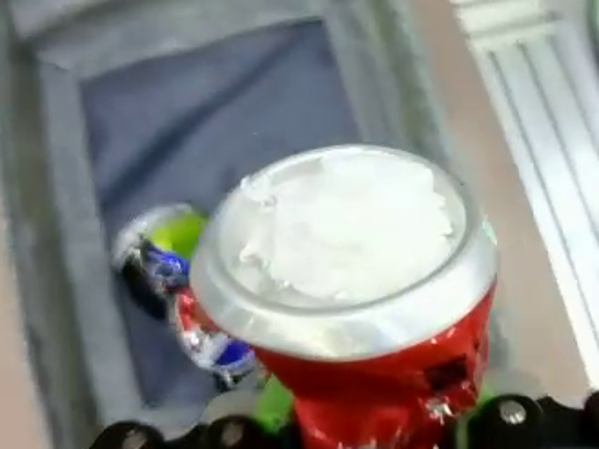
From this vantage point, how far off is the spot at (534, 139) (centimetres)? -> about 52.7 cm
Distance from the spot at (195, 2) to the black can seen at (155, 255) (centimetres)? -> about 16.3 cm
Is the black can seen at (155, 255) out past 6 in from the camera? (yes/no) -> yes
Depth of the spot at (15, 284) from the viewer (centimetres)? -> about 29.7 cm
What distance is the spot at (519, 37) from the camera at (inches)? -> about 21.3 in
